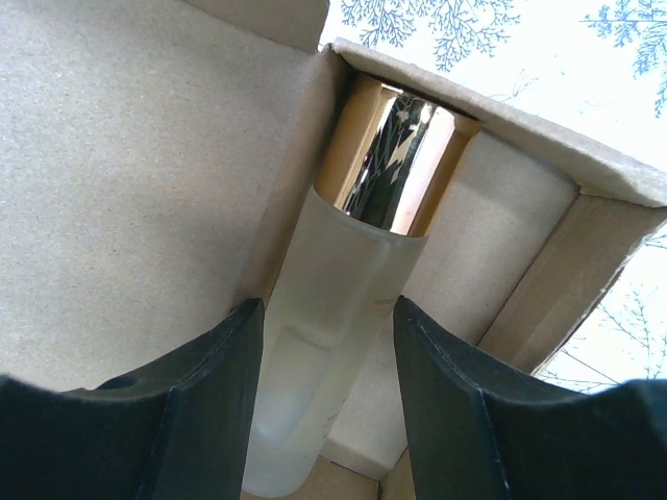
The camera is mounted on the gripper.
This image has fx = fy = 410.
Answer: to be horizontally centred in the photo, the box at pixel <223, 141> moves right.
With respect to the gold cap at pixel <397, 146>, the fingertips show up on the left side of the frame.
